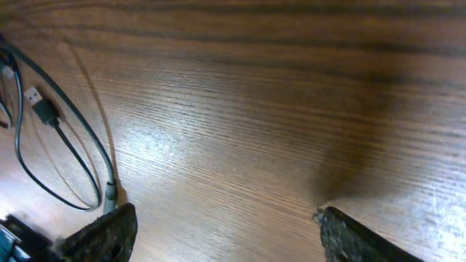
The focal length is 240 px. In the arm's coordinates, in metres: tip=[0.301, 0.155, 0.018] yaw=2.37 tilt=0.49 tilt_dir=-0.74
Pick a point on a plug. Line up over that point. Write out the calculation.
Plug: at (44, 108)
Spot straight below the gripper: (258, 178)
Offset right in the image: about -0.190 m
Offset up in the image: about 0.005 m
Image right, in the arm's axes = (cos(yaw), sin(yaw)) = (cos(2.37), sin(2.37)) = (-0.717, 0.697)
Image up, in the arm's axes = (-sin(yaw), cos(yaw)) = (-0.697, -0.717)
Move = offset right * image right + offset up * image up = -0.190 * (-0.717, 0.697) + 0.005 * (-0.697, -0.717) = (0.133, -0.136) m
Goal = tip + move = (0.301, 0.155) + (0.133, -0.136) = (0.434, 0.019) m
Distance to move = sqrt(0.133^2 + (-0.136)^2) = 0.190 m
Lined up before the move (within 0.02 m)? 0.190 >= 0.02, so no
